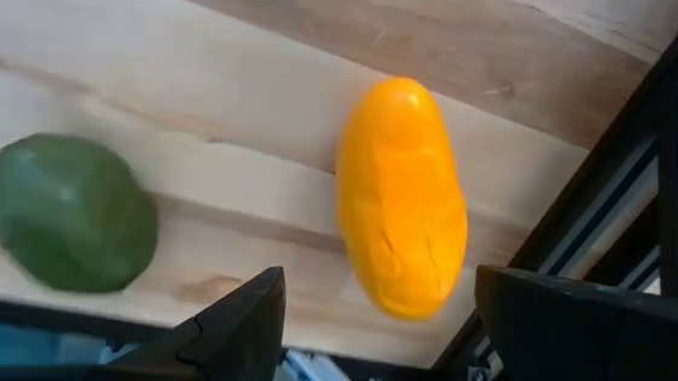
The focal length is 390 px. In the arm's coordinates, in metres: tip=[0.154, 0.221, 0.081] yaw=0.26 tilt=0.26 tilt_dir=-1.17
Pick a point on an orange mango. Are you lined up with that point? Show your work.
Orange mango: at (402, 194)
Going straight down, the gripper lands at: (370, 195)
Gap right in the picture ≈ 0.012 m
Gap up in the picture ≈ 0.001 m
Picture right, in the arm's axes = (cos(yaw), sin(yaw)) = (cos(0.26), sin(0.26)) = (0.966, 0.257)
Picture up, in the arm's axes = (-sin(yaw), cos(yaw)) = (-0.257, 0.966)
Move = gap right × picture right + gap up × picture up = 0.012 × (0.966, 0.257) + 0.001 × (-0.257, 0.966) = (0.011, 0.004) m
New position = tip + move = (0.154, 0.221) + (0.011, 0.004) = (0.165, 0.225) m
Distance to move = √(0.011² + 0.004²) = 0.012 m
Lined up (within 0.02 m)? 0.012 < 0.02, so yes
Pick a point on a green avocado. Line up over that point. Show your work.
Green avocado: at (72, 212)
Going straight down, the gripper lands at: (370, 195)
Gap right in the picture ≈ -0.111 m
Gap up in the picture ≈ -0.005 m
Picture right, in the arm's axes = (cos(yaw), sin(yaw)) = (cos(0.26), sin(0.26)) = (0.966, 0.257)
Picture up, in the arm's axes = (-sin(yaw), cos(yaw)) = (-0.257, 0.966)
Move = gap right × picture right + gap up × picture up = -0.111 × (0.966, 0.257) + (-0.005) × (-0.257, 0.966) = (-0.106, -0.033) m
New position = tip + move = (0.154, 0.221) + (-0.106, -0.033) = (0.048, 0.188) m
Distance to move = √((-0.106)² + (-0.033)²) = 0.111 m
Lined up before the move (within 0.02 m)? 0.111 ≥ 0.02, so no
